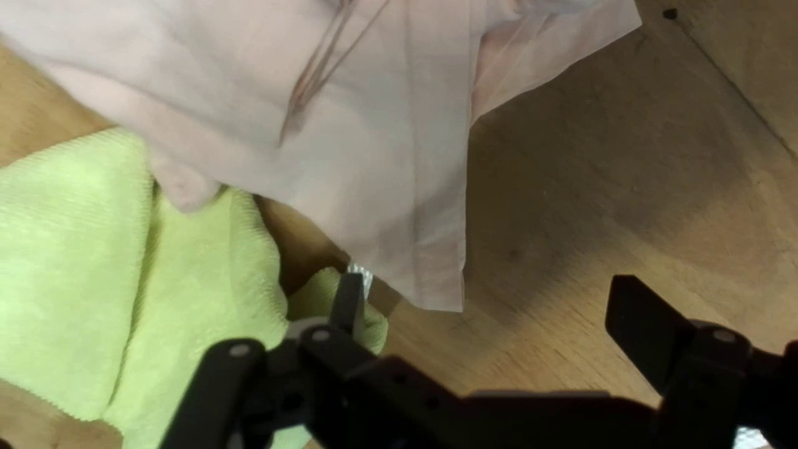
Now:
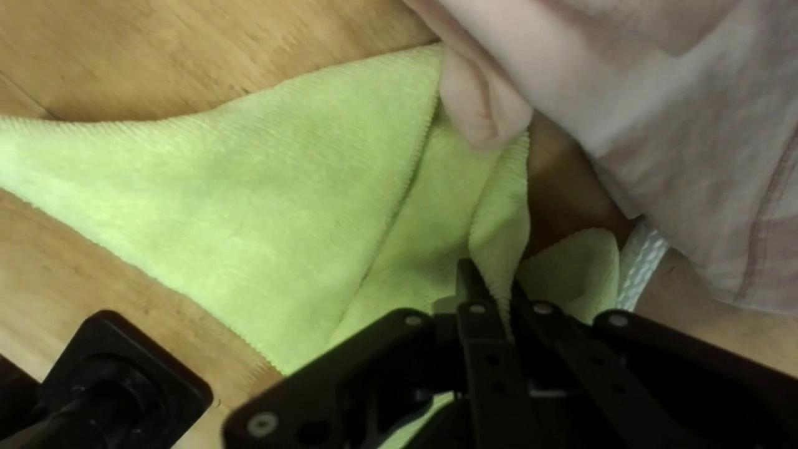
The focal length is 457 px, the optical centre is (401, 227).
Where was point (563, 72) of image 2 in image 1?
[220, 156]
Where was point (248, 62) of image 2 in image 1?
out of view
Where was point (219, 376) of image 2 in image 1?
[18, 432]
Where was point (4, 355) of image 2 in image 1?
out of view
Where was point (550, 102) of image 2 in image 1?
[222, 177]
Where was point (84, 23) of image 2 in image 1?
out of view
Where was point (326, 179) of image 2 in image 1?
[67, 245]
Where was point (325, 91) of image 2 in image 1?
[54, 171]
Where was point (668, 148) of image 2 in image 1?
[341, 198]
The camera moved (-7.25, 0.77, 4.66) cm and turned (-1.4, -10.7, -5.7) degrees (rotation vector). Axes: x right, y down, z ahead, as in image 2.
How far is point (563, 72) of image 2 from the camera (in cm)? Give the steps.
Match in image 1: (220, 156)
Lens distortion: small
Corrected for the turn = (220, 156) rotated by (1.4, 10.7, 5.7) degrees = (320, 136)
Parallax in x = 320 − 563 = -243 px
Pixels from centre = 320 − 401 = -81 px
Depth = (focal length × move right − pixels from centre × move ahead) ÷ parallax = (457 × (-7.25) − (-81) × 4.66) ÷ (-243) = (-3313.25 − (-377.46)) ÷ (-243) = -2935.79 ÷ (-243) = 12.1 cm
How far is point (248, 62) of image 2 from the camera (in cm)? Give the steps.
Match in image 1: out of view, so can't triangulate
Estimated depth ≈ 17.9 cm
